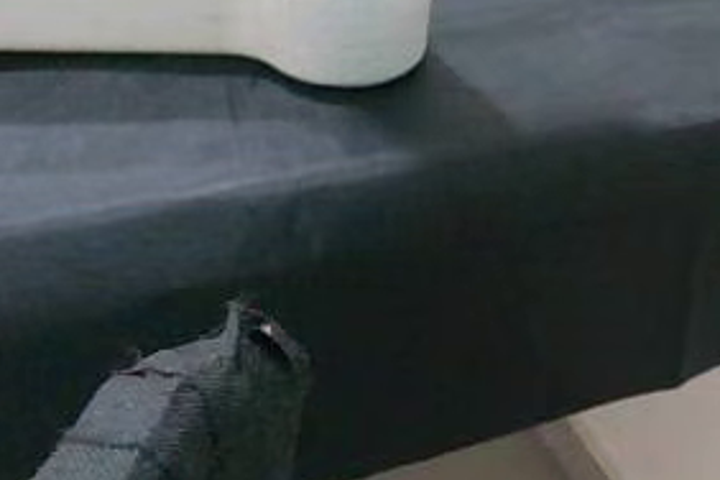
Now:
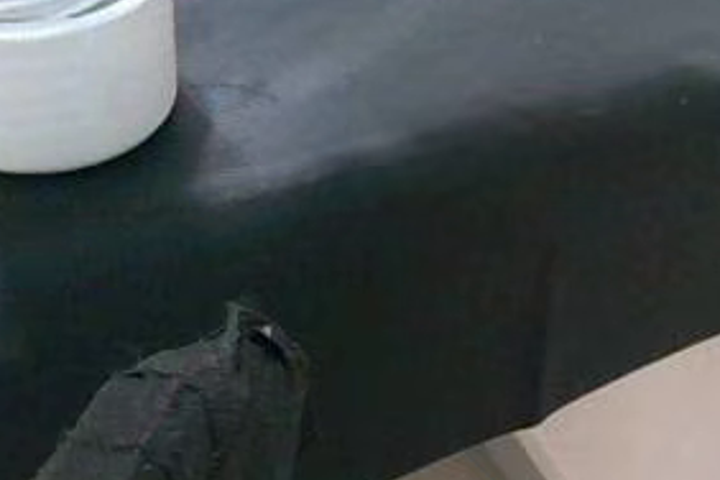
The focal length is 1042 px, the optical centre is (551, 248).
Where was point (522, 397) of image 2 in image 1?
moved
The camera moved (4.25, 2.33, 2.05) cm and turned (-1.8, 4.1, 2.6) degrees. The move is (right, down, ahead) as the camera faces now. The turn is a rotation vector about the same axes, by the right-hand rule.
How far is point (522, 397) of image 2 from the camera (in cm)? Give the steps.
Match in image 1: it moved, so can't triangulate
Depth by eye ≈ 33.5 cm
